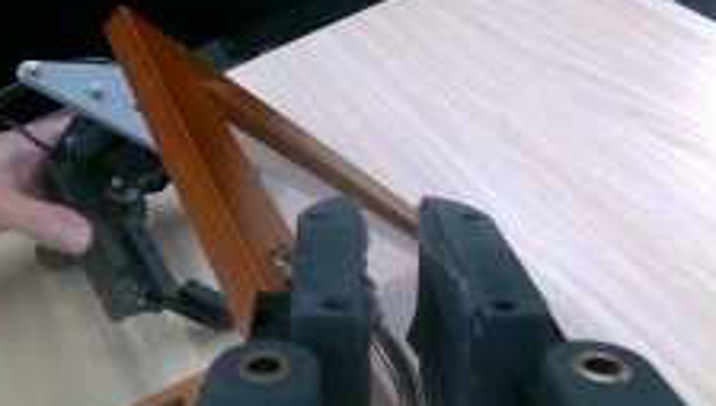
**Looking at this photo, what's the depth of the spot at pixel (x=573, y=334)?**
0.351 m

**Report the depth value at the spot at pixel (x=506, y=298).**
0.081 m

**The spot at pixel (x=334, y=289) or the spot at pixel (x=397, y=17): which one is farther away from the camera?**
The spot at pixel (x=397, y=17)

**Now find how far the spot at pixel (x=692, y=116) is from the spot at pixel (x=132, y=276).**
0.348 m

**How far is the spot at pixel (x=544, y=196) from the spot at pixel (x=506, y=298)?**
0.349 m

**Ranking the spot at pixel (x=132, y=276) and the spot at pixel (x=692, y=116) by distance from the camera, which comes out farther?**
The spot at pixel (x=692, y=116)

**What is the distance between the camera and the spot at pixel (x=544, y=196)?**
0.417 m

